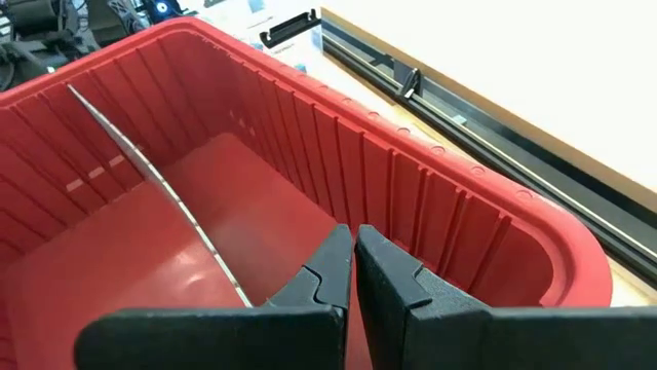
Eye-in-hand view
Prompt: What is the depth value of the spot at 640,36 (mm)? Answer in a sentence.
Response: Relative to the camera, the spot at 640,36 sits at a depth of 555 mm.

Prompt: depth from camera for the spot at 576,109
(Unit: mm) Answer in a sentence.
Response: From the lens, the spot at 576,109 is about 472 mm away.

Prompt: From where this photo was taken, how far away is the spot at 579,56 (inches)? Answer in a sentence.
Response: The spot at 579,56 is at a depth of 21.6 in.

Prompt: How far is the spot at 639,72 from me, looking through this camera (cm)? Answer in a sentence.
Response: The spot at 639,72 is at a depth of 49.9 cm.

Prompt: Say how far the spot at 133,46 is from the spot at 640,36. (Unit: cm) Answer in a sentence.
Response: The 3D distance between the spot at 133,46 and the spot at 640,36 comes to 76.5 cm.

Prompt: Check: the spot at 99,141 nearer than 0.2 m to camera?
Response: Nope

